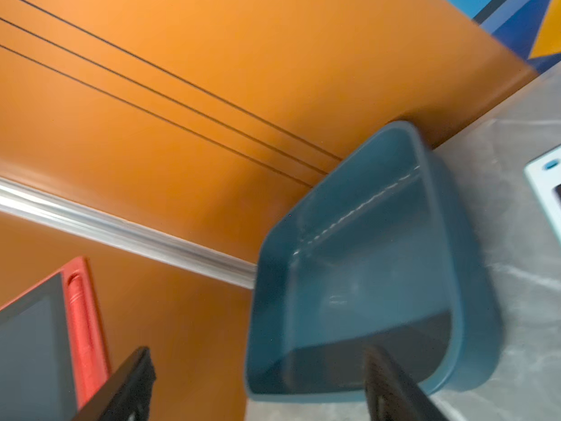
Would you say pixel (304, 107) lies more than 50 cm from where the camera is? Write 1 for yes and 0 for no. 0
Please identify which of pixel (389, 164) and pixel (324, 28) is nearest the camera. Pixel (324, 28) sits closer.
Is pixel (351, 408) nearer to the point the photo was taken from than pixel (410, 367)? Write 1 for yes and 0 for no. 0
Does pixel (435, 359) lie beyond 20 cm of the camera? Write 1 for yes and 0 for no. 1
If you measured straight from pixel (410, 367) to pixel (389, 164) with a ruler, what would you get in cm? Looks like 20.8 cm.
